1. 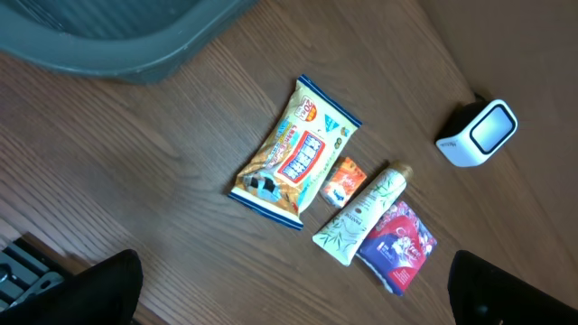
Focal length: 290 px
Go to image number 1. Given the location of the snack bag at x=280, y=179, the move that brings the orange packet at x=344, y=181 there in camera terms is 0.107 metres left, 0.003 metres up and 0.029 metres back.
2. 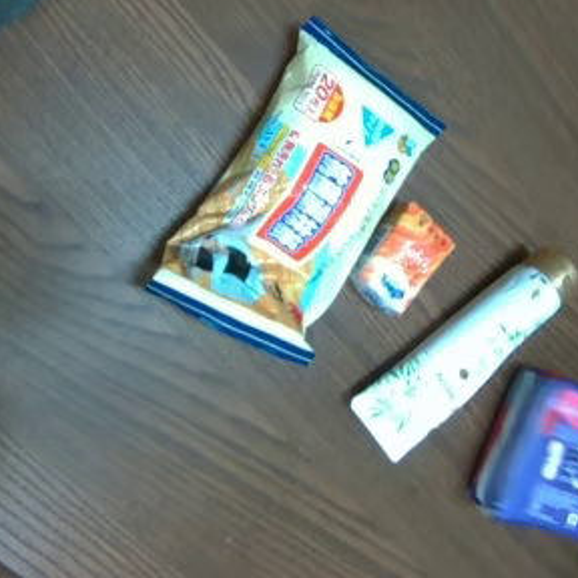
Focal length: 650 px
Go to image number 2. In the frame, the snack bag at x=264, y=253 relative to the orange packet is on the left.
